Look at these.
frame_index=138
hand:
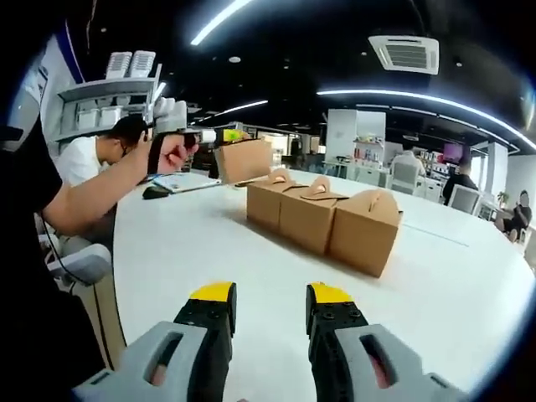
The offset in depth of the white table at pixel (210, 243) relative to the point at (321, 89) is -3.10 meters.
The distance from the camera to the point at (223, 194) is 0.58 meters.
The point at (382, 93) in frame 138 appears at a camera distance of 2.90 meters.
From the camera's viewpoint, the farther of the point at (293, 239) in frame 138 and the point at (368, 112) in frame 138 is the point at (368, 112) in frame 138.
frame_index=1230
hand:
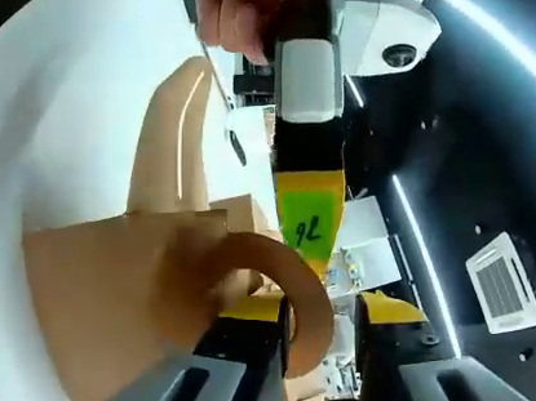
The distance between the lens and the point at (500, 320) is 1.69 meters.
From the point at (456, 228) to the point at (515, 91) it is 1.81 meters.
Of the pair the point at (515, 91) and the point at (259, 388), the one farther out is the point at (515, 91).
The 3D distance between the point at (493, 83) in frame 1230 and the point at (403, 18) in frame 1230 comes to 2.52 meters.
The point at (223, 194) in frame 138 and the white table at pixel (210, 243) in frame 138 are 0.31 meters apart.
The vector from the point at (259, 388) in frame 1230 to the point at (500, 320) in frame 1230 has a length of 2.90 meters.
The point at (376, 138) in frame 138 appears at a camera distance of 3.20 meters.
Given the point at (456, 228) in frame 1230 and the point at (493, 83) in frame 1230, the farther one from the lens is the point at (456, 228) in frame 1230.
